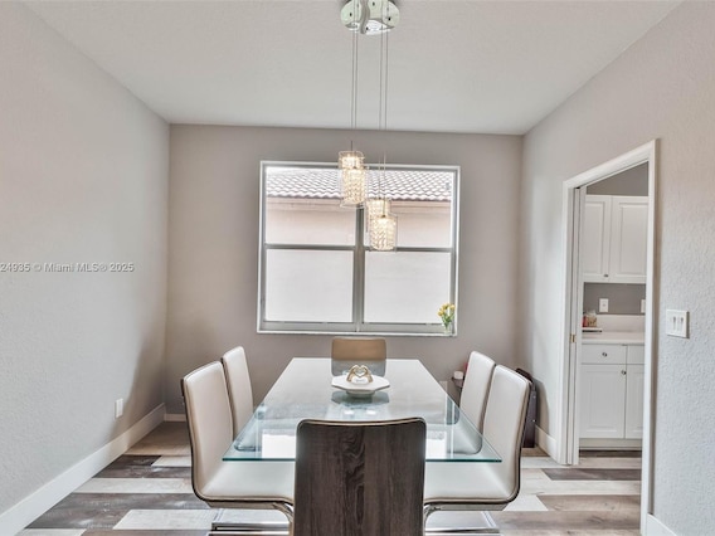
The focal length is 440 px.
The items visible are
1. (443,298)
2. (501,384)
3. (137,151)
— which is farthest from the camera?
(443,298)

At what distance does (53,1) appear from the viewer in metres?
2.22

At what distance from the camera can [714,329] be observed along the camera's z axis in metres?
1.77

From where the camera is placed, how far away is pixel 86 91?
9.13 ft

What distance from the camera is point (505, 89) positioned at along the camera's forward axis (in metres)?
3.02

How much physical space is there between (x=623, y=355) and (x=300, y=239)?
2.85 m

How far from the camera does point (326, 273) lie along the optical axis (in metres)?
4.08

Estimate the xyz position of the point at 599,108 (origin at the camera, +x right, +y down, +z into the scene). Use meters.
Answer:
(1.54, -1.01, 2.71)

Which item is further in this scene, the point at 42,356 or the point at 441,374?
the point at 441,374

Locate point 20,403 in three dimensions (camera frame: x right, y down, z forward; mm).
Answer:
(-1704, 686, 2287)

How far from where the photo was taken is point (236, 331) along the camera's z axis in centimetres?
400

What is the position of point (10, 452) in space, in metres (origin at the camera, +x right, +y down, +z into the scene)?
(-1.71, 0.91, 2.23)

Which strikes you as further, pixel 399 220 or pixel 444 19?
pixel 399 220

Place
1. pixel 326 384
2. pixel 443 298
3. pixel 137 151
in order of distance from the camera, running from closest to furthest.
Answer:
pixel 326 384 < pixel 137 151 < pixel 443 298

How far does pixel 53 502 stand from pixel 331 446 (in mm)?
2209

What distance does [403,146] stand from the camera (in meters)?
4.00

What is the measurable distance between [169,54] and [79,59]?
0.54 metres

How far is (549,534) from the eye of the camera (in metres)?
2.25

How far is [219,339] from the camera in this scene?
400cm

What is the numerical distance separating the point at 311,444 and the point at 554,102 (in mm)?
3068

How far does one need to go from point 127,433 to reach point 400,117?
10.7ft

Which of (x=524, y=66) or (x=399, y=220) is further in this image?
(x=399, y=220)

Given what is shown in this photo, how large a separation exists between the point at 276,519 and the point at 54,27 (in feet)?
9.65
